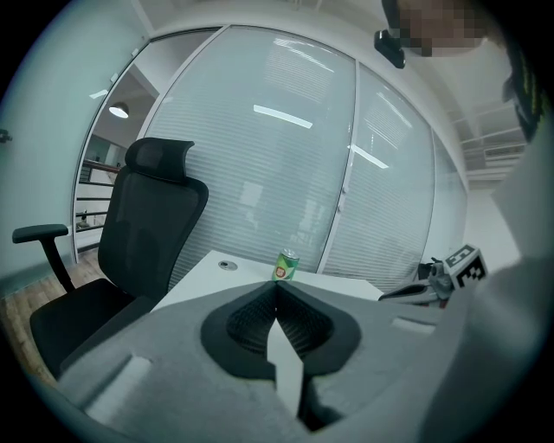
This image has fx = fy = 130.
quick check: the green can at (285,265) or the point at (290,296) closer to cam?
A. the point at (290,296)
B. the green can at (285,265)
A. the point at (290,296)
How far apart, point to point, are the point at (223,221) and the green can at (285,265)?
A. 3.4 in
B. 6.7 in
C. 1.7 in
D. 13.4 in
D. 13.4 in
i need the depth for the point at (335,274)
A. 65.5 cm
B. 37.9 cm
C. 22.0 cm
A. 65.5 cm
